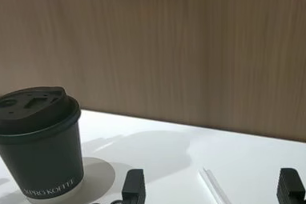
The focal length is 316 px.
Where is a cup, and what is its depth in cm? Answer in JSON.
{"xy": [38, 150], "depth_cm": 28.3}
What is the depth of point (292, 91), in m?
0.391
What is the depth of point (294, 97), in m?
0.394
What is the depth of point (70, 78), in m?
0.495
